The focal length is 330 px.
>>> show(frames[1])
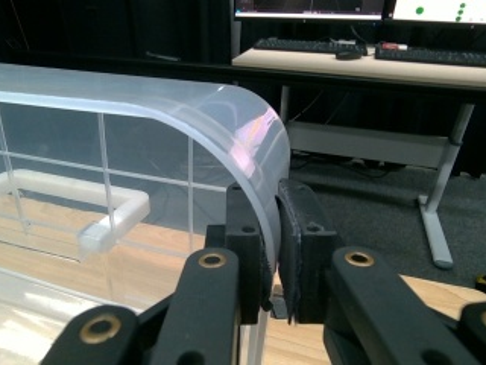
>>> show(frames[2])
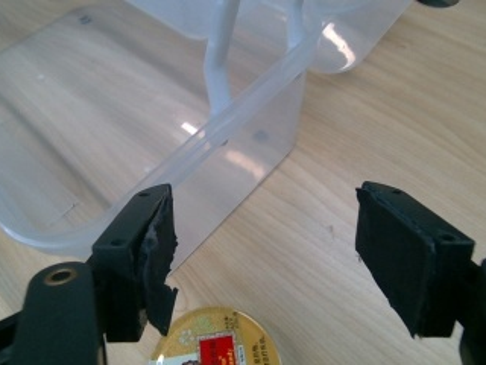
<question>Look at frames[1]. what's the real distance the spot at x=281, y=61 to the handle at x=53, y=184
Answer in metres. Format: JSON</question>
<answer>{"value_m": 0.98}</answer>
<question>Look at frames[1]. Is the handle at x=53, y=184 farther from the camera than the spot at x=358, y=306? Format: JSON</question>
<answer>{"value": true}</answer>
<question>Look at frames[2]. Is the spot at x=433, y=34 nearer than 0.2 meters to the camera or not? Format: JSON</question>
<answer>{"value": false}</answer>
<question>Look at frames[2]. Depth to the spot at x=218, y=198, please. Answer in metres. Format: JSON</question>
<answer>{"value_m": 0.21}</answer>
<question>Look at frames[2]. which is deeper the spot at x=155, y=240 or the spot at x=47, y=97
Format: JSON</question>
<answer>{"value": "spot at x=47, y=97"}</answer>
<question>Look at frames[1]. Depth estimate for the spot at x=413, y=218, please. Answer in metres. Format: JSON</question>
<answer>{"value_m": 1.63}</answer>
